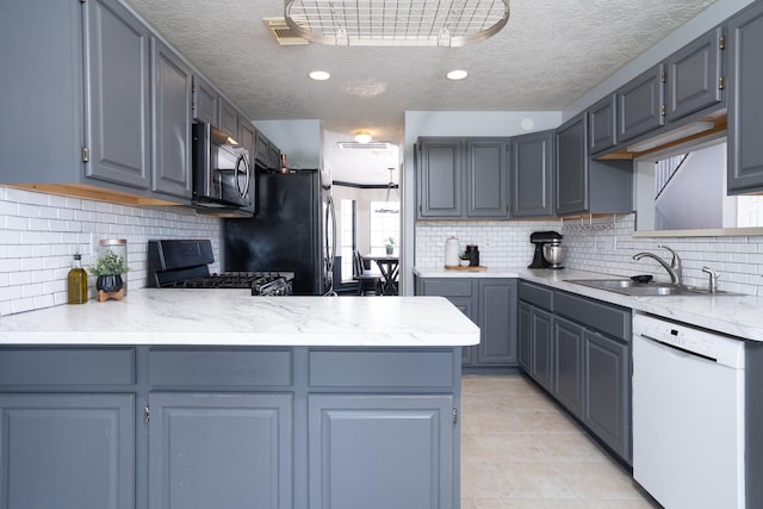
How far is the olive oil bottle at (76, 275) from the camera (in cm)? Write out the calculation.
Opposite edges: (76, 253), (77, 304)
Actual size ≈ 22.3 cm
Size in pixels = √((77 - 76)² + (304 - 253)²) = 51 px
Focal length ≈ 430 px
Distance from the camera = focal length × actual size / size in pixels = 430 × 22.3 / 51 = 188.0 cm
